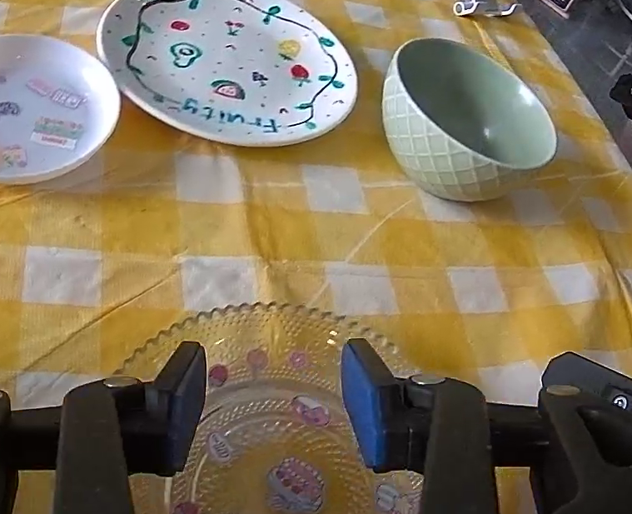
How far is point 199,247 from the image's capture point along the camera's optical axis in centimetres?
26.4

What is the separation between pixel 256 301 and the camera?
25.8 centimetres

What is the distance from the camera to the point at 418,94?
0.337 metres

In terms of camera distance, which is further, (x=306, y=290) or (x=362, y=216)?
(x=362, y=216)

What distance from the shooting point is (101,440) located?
0.262 feet

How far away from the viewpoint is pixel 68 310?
0.743 feet

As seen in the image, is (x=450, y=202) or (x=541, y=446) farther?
(x=450, y=202)

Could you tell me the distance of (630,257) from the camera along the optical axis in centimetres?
37.2

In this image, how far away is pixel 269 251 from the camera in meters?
0.276

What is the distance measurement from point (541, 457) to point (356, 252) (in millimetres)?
206

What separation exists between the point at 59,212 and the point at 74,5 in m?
0.157

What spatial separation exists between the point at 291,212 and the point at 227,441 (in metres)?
0.120

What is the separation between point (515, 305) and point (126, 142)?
210 millimetres

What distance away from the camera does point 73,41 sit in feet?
1.022

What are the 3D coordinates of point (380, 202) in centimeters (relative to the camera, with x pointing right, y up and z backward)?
(3.4, 2.8, -32.0)

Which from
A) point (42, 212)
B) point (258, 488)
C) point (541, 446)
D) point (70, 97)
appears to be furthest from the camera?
point (70, 97)

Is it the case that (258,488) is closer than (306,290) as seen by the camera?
Yes

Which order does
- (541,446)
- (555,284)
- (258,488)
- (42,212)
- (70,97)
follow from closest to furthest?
(541,446) < (258,488) < (42,212) < (70,97) < (555,284)

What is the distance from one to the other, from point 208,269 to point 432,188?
0.126 metres

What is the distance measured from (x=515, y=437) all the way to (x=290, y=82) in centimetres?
28.2

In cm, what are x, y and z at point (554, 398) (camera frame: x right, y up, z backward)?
(4.0, -2.4, -9.9)

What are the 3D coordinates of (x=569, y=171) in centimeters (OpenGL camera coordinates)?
(17.5, 5.6, -40.0)

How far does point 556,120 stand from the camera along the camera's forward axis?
437mm
